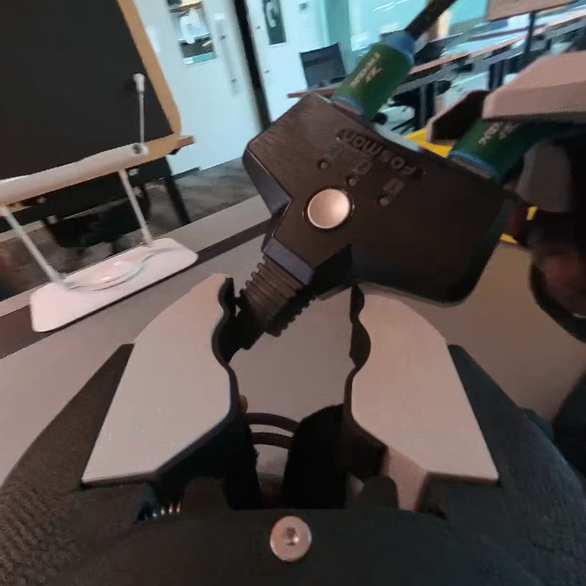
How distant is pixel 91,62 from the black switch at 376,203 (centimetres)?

47.1 cm.

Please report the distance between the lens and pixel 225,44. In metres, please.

4.415 m.

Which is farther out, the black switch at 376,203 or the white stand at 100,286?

The white stand.

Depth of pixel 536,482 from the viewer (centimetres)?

5.9 cm.

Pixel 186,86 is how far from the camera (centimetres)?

430.4 cm.

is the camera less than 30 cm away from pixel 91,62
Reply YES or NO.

NO.

